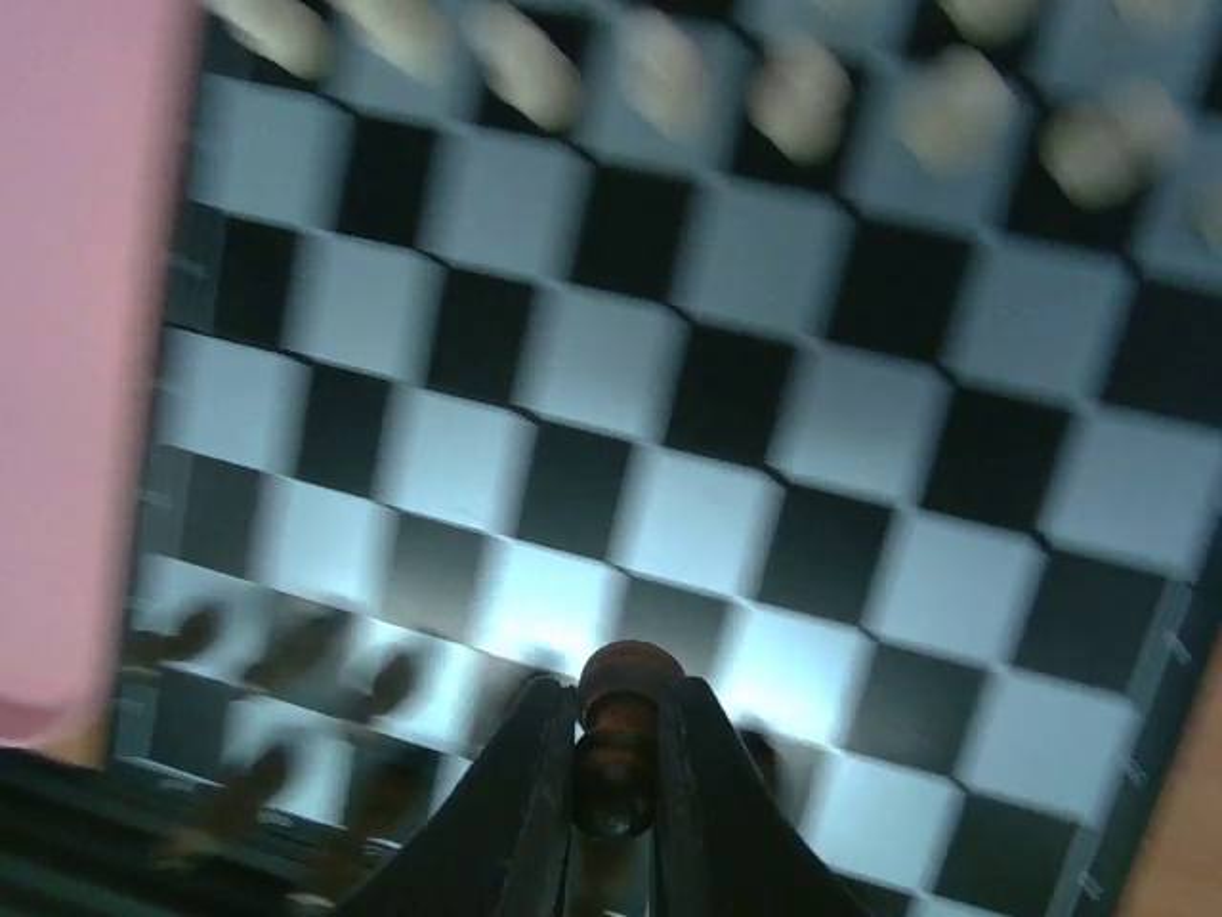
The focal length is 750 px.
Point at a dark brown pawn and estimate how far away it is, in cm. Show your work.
Pixel: (235, 803)
Edge pixels: (210, 794), (247, 832)
Apparent size = sqrt((247 - 210)^2 + (832 - 794)^2) = 53 px
Actual size ≈ 1.3 cm
Distance from the camera = focal length * actual size / apparent size = 750 * 1.3 / 53 = 18.4 cm
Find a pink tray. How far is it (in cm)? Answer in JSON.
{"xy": [96, 81], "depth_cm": 20.7}
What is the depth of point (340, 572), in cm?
20.1
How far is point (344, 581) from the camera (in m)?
0.201
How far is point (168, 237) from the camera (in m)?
0.198
